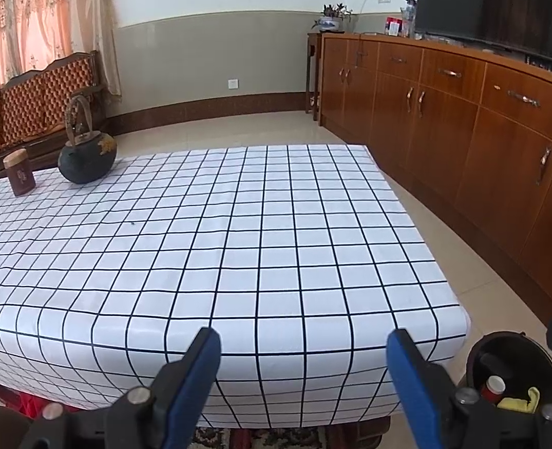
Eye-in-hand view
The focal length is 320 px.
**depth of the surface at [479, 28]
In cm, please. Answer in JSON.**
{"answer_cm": 103.2}

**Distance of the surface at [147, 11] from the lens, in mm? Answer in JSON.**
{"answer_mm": 2038}

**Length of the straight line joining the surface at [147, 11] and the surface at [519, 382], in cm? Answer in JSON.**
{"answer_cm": 313.2}

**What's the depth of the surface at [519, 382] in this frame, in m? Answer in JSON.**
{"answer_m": 0.475}

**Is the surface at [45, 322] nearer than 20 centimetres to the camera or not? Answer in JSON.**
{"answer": false}

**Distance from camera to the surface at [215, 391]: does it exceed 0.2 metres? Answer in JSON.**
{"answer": true}

